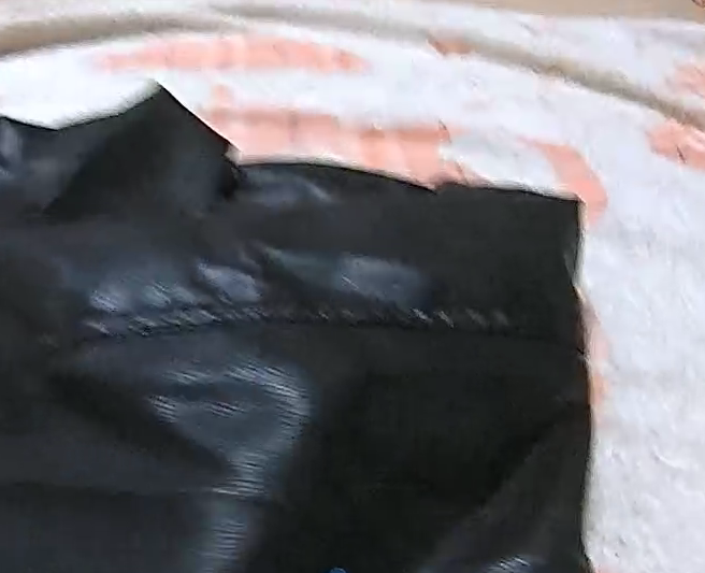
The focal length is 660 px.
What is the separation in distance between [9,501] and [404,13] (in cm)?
46.3

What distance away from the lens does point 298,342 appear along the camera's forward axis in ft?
0.514

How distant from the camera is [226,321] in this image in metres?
0.161

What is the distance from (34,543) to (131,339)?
0.186 ft

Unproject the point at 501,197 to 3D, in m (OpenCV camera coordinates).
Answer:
(0.050, -0.030, 0.215)

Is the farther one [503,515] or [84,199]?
[84,199]

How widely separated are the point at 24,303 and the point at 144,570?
9.2cm

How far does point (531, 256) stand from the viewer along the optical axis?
0.195m

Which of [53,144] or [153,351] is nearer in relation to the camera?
[153,351]

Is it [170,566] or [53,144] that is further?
[53,144]

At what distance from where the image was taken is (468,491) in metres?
0.143

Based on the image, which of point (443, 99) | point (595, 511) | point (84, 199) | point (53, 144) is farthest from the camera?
point (443, 99)

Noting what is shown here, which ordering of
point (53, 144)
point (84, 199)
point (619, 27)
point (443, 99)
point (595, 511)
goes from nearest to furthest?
point (595, 511)
point (84, 199)
point (53, 144)
point (443, 99)
point (619, 27)

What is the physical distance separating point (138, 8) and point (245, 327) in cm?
40.9

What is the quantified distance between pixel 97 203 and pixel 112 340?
9.0 cm

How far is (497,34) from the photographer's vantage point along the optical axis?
18.40 inches

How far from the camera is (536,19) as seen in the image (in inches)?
21.40

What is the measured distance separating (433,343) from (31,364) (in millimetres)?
105

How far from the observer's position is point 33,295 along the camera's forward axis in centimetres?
17.3

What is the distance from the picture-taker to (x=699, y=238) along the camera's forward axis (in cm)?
28.7

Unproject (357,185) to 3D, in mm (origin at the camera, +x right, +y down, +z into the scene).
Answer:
(3, -41, 265)

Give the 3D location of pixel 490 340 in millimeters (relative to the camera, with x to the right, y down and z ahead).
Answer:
(37, 13, 170)

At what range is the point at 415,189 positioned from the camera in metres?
0.271
